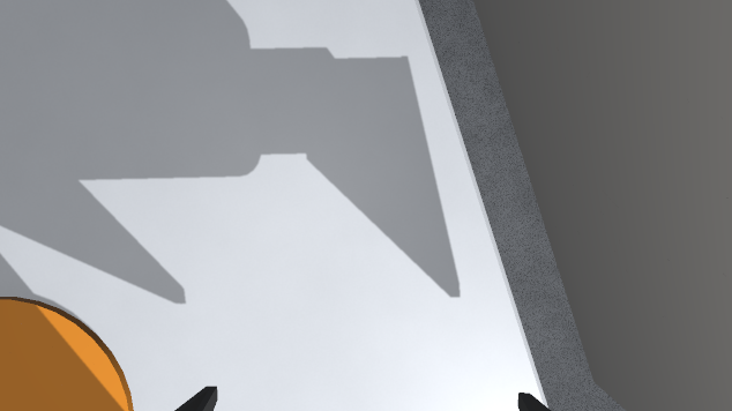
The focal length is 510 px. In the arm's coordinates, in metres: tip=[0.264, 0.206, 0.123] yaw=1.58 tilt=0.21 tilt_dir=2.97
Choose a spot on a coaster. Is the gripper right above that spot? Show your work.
Coaster: pixel (30, 397)
Going straight down, the gripper lands at: (364, 359)
Offset right in the image ≈ -0.129 m
Offset up in the image ≈ -0.014 m
Image right, in the arm's axes = (cos(yaw), sin(yaw)) = (cos(1.58), sin(1.58)) = (-0.009, 1.000)
Image up, in the arm's axes = (-sin(yaw), cos(yaw)) = (-1.000, -0.009)
Move = offset right * image right + offset up * image up = -0.129 * (-0.009, 1.000) + (-0.014) * (-1.000, -0.009) = (0.015, -0.129) m
New position = tip + move = (0.264, 0.206) + (0.015, -0.129) = (0.279, 0.077) m
Distance to move = sqrt(0.015^2 + (-0.129)^2) = 0.130 m
Lined up (within 0.02 m)? 0.130 >= 0.02, so no
